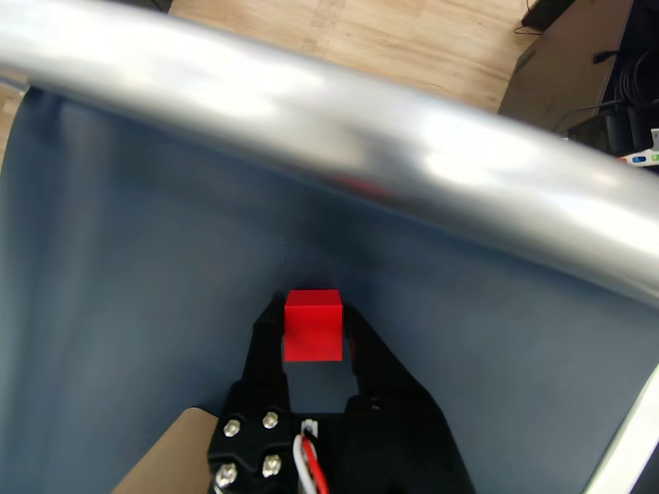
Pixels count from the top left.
the red cube at (313, 323) depth (from camera)	12.8 centimeters
depth to point (76, 219)	16.0 centimeters
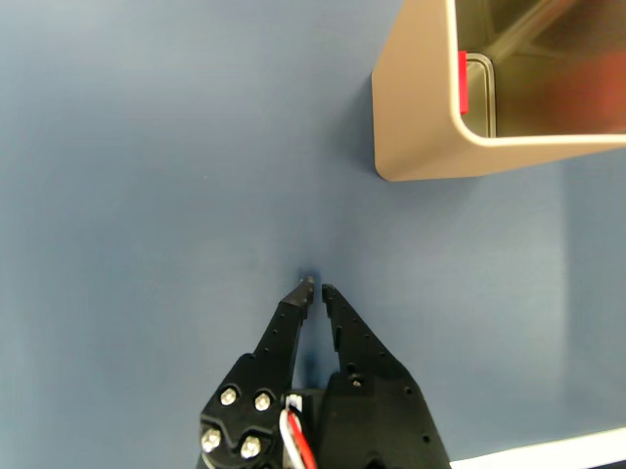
point (339, 145) depth (from camera)	14.8 centimeters
depth to point (104, 407)	15.5 centimeters
